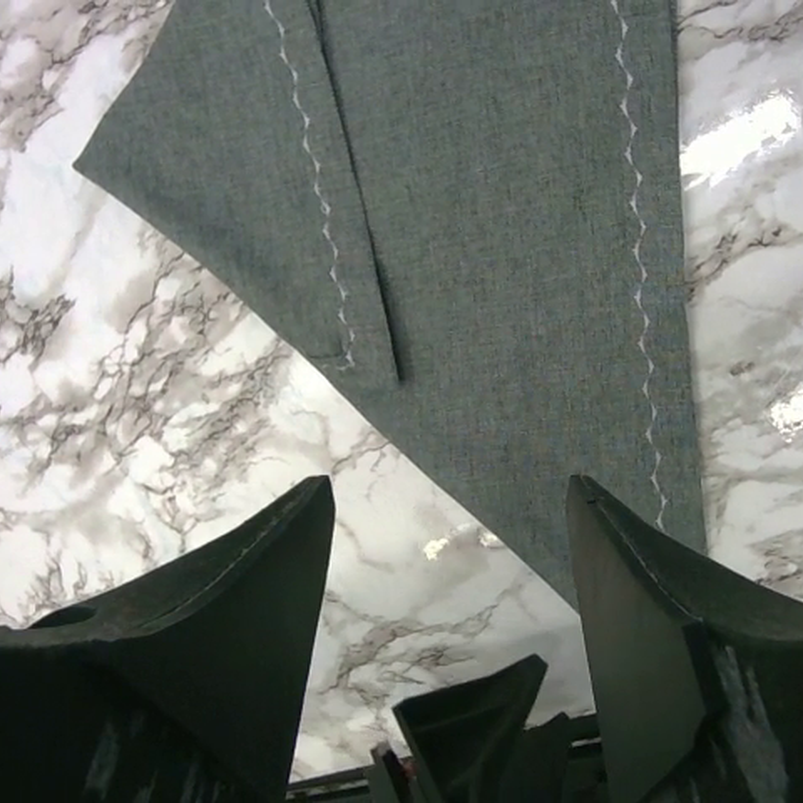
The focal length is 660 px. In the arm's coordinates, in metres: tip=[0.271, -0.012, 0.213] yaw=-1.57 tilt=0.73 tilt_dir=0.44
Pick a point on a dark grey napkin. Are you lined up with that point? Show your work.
Dark grey napkin: at (430, 184)
Where the gripper would land if it went straight down: (602, 360)
Offset right in the picture ≈ -0.090 m
Offset up in the picture ≈ 0.087 m
Picture right, in the arm's axes = (cos(yaw), sin(yaw)) = (cos(-1.57), sin(-1.57)) = (0.001, -1.000)
Picture up, in the arm's axes = (-sin(yaw), cos(yaw)) = (1.000, 0.001)
Move = offset right × picture right + offset up × picture up = -0.090 × (0.001, -1.000) + 0.087 × (1.000, 0.001) = (0.087, 0.090) m
Goal = tip + move = (0.271, -0.012) + (0.087, 0.090) = (0.358, 0.078) m
Length of the move = √(0.087² + 0.090²) = 0.125 m
Lined up (within 0.02 m)? 0.125 ≥ 0.02, so no
